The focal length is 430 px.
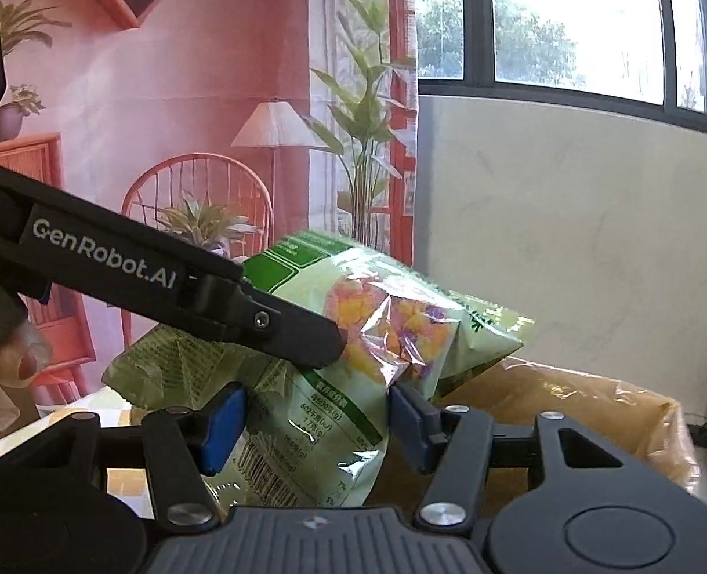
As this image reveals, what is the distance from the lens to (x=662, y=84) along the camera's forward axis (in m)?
1.131

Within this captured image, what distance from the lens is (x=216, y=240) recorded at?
1.075 metres

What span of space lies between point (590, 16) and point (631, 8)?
179 mm

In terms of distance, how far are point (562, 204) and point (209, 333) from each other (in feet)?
4.833

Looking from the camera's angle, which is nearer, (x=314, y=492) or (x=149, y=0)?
(x=314, y=492)

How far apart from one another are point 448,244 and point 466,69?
0.699 meters

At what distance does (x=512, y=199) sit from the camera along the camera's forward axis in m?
1.421

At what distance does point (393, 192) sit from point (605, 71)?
36.97 inches

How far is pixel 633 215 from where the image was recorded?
121.0 cm

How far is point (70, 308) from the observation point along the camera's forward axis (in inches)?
35.28

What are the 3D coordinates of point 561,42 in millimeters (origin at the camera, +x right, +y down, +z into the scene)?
(791, -894, 1281)

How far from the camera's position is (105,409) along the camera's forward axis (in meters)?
0.533

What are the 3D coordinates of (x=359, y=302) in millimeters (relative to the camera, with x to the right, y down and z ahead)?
(2, 5, 145)

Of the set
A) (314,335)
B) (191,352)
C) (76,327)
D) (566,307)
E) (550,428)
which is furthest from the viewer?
(566,307)

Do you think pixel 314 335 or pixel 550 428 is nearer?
pixel 550 428

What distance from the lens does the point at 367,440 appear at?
12.5 cm

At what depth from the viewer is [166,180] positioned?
3.130ft

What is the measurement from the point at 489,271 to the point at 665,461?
1391 mm

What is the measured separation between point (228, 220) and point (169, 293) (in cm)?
103.5

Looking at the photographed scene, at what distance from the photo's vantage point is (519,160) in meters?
1.370

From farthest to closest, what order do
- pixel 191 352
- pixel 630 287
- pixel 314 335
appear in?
pixel 630 287 > pixel 191 352 > pixel 314 335

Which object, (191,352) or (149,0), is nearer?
(191,352)

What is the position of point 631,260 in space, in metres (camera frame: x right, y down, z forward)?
(0.946, -0.088, 1.249)
